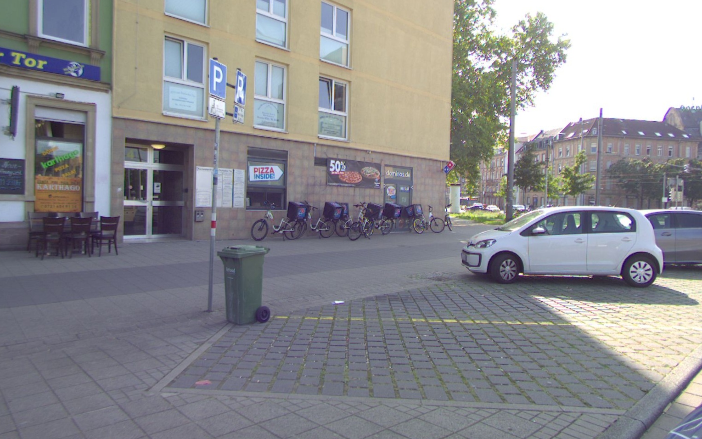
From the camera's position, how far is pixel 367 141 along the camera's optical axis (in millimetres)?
18123

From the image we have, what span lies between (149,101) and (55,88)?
2.25 meters

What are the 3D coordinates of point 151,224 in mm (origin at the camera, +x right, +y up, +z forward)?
(-7355, -181, 16361)

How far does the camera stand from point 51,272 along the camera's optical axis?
7.87 m

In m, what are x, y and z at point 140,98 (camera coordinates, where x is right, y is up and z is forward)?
(-5.68, 3.14, 11.86)

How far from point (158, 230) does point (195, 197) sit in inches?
147

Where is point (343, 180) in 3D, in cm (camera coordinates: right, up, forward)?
(-31, 146, 1741)

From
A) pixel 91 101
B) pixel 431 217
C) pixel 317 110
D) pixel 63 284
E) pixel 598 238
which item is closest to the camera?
pixel 63 284

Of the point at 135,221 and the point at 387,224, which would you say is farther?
the point at 387,224

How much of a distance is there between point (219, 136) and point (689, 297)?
1170cm

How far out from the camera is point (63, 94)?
1067 centimetres

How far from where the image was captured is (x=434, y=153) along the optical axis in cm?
2133

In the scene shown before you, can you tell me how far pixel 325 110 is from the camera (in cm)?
1676

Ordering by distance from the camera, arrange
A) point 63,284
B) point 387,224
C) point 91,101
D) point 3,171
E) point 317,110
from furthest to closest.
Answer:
point 387,224, point 317,110, point 91,101, point 3,171, point 63,284

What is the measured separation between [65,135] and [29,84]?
73.3 inches

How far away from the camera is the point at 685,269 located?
11074 millimetres

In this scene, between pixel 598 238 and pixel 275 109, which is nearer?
pixel 598 238

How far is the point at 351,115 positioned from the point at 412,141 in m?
3.78

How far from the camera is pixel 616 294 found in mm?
7819

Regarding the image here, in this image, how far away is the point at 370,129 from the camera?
59.9 ft

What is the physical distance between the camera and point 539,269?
354 inches

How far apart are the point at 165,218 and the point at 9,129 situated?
6697 mm
